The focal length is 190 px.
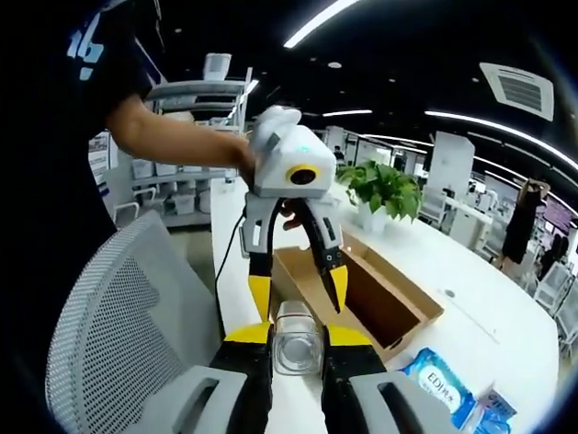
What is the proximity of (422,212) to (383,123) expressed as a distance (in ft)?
12.436

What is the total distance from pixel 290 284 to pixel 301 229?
420 millimetres

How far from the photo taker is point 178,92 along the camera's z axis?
1.992m

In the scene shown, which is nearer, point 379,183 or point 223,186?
point 379,183

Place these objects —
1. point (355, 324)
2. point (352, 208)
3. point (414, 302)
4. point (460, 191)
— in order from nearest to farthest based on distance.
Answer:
point (355, 324) → point (414, 302) → point (352, 208) → point (460, 191)

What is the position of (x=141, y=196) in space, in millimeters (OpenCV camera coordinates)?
(-1899, -312, 1985)

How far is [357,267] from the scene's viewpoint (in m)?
0.382

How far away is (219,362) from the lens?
0.189ft

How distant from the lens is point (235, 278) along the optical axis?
0.439 m

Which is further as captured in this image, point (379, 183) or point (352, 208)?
point (352, 208)

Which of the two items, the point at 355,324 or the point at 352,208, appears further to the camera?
the point at 352,208

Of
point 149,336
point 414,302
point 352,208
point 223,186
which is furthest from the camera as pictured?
point 223,186

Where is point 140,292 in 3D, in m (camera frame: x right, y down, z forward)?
(-0.183, 0.086, 0.172)

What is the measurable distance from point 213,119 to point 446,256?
142.12 inches

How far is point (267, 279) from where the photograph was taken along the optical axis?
6.91 inches

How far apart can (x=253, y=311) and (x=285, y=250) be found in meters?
0.147

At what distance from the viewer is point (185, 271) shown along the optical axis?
0.291 metres

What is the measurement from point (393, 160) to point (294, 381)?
631.4 cm

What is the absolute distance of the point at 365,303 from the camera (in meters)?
0.345

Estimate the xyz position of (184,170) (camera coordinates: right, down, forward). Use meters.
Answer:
(-1.292, -0.594, 2.115)

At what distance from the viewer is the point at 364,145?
5682 mm

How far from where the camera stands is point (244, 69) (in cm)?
285.7

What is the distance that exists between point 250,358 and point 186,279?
10.96 inches
